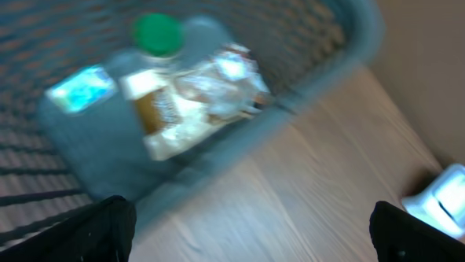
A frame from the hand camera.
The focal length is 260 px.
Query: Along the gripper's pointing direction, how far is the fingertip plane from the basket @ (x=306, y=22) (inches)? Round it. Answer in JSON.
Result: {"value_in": 12}
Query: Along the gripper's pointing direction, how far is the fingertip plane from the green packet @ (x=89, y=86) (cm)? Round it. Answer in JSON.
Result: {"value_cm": 31}
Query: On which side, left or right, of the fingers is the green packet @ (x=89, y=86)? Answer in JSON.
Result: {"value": "left"}
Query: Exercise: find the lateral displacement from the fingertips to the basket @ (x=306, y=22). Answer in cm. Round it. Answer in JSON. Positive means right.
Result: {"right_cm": 8}
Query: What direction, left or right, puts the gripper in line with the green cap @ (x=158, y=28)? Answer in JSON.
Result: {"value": "left"}
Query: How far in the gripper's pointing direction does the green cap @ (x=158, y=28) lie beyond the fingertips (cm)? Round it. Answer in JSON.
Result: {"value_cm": 34}
